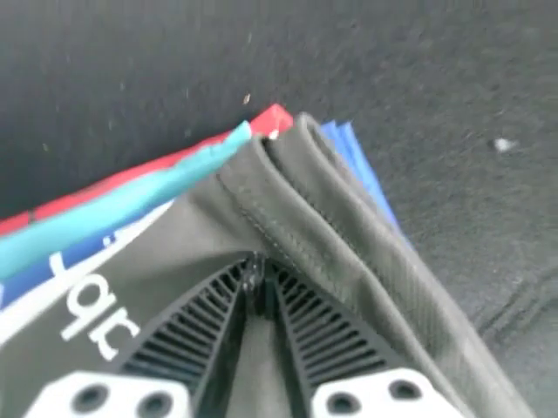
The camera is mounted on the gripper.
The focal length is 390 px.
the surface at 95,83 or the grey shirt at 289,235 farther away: The surface at 95,83
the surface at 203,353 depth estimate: 9 cm
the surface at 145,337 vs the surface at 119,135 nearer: The surface at 145,337
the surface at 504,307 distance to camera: 19 cm
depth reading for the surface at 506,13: 21 cm
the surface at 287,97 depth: 20 cm
